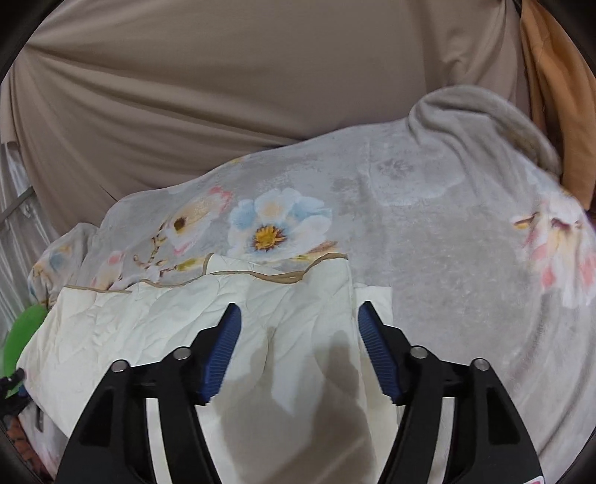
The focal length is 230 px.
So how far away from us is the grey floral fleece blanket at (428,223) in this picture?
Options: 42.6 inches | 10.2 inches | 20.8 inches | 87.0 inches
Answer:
10.2 inches
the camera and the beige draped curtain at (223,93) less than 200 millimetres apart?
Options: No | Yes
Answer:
No
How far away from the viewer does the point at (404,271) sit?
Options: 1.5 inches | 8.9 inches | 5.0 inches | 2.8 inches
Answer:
8.9 inches
